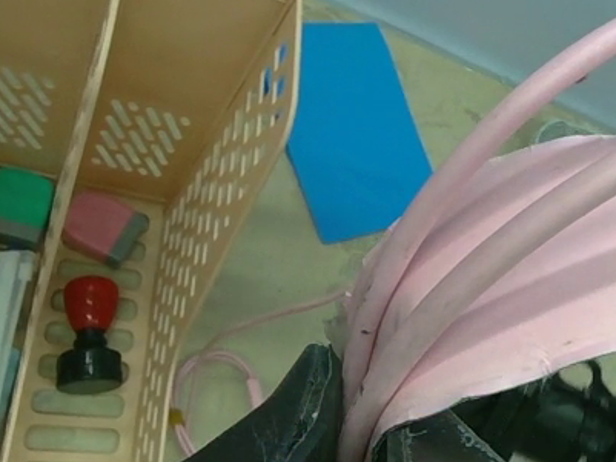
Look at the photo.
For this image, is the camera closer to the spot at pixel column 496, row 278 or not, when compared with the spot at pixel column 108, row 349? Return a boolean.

true

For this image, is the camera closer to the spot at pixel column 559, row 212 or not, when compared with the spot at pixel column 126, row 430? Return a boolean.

true

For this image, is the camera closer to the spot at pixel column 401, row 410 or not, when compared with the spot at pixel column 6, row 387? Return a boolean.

true

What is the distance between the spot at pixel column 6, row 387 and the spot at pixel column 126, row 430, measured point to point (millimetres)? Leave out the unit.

84

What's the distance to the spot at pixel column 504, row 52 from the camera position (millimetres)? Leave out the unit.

803

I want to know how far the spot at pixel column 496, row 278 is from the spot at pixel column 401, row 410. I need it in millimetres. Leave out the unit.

24

